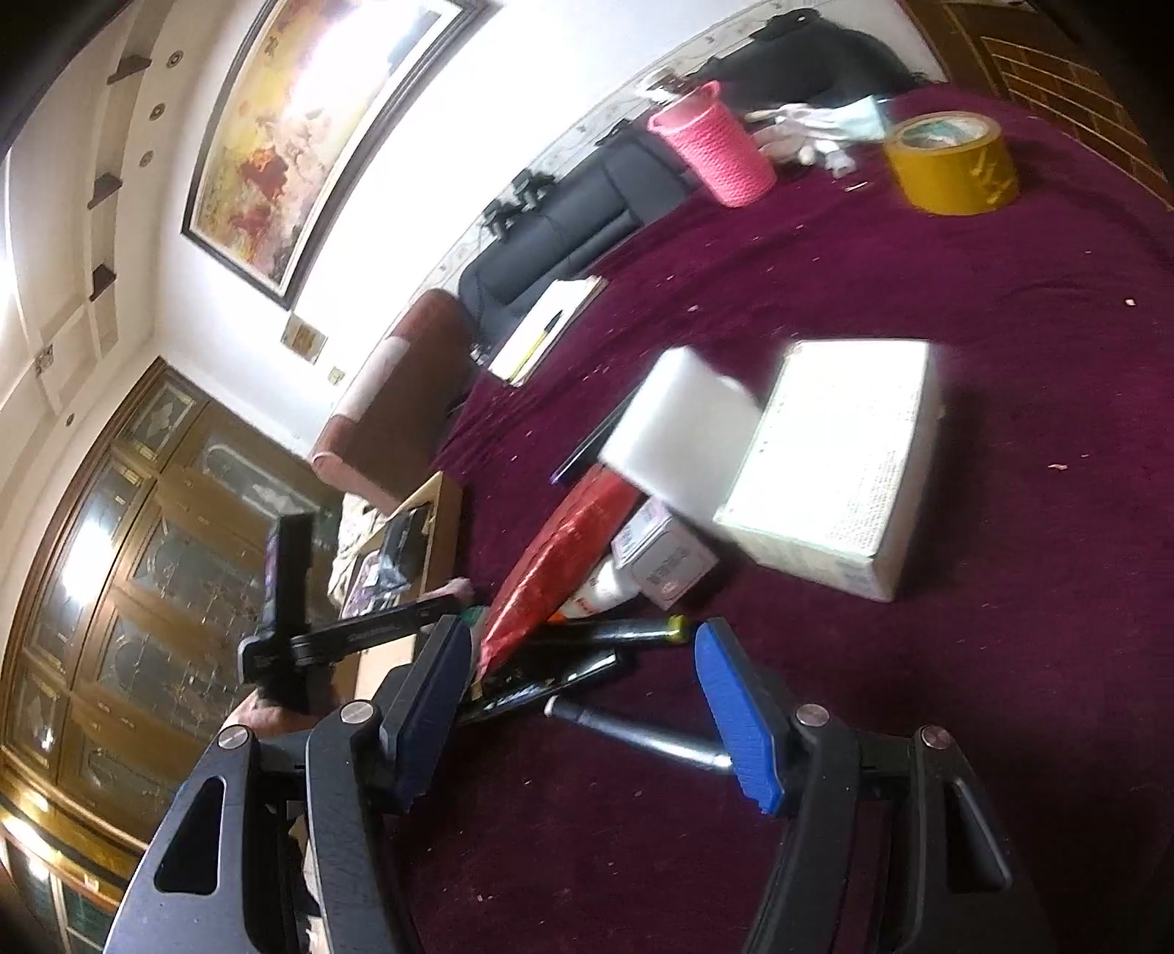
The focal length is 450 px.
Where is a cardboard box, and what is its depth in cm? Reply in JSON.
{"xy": [662, 555], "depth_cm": 20.3}
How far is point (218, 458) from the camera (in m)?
2.498
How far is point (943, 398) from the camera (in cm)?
15.9
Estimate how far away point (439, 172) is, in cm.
136.3
